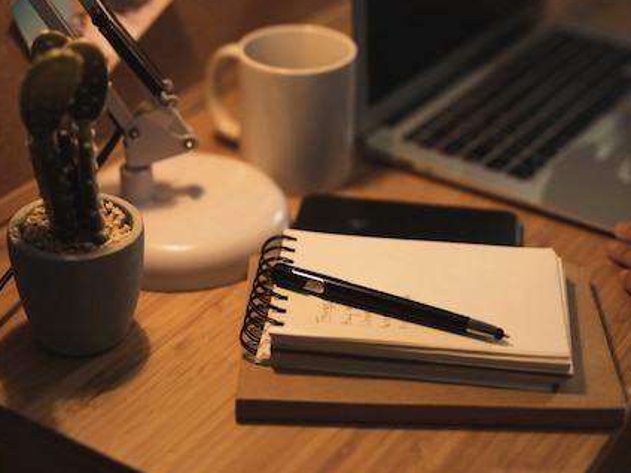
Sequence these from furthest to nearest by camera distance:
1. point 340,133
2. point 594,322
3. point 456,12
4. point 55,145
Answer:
point 456,12 > point 340,133 > point 594,322 > point 55,145

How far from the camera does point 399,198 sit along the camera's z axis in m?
1.03

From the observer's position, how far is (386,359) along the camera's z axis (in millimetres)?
748

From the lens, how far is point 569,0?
58.3 inches

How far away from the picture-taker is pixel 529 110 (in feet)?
3.84

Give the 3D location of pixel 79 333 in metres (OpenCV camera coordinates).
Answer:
(-0.18, 0.07, 0.78)

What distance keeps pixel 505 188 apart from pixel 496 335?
305 mm

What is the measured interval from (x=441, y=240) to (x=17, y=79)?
41 centimetres

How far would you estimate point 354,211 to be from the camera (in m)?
0.96

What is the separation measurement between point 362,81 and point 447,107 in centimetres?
13

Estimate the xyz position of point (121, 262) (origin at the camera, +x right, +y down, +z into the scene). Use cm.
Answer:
(-14, 2, 74)

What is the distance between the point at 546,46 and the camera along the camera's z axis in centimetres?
132

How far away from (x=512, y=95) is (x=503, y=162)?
16cm

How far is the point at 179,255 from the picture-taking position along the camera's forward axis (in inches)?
34.3

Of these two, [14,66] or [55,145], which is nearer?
[55,145]

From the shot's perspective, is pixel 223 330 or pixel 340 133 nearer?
pixel 223 330

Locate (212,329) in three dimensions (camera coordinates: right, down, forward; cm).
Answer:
(-8, 8, 84)

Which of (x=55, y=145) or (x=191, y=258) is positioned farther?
(x=191, y=258)

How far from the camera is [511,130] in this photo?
44.4 inches

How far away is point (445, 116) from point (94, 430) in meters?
0.59

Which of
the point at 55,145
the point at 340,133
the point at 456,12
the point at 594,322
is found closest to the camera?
the point at 55,145

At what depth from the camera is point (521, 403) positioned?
2.39 ft

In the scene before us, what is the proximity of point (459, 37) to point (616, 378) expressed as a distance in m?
0.60
